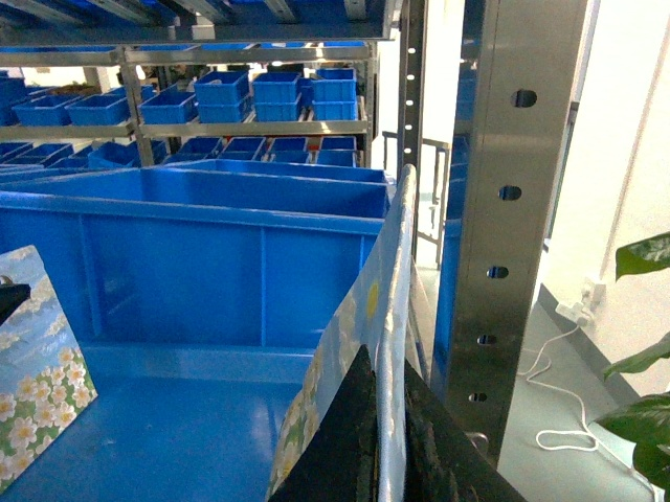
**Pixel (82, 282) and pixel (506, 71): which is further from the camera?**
pixel (82, 282)

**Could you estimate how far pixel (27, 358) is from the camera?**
approximately 13.0 inches

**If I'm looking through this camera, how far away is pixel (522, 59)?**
approximately 7.9 inches

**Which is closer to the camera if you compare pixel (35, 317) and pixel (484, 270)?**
pixel (484, 270)

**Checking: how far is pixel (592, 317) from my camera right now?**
approximately 58.1 inches

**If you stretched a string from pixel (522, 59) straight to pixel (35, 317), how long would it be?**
approximately 15.6 inches

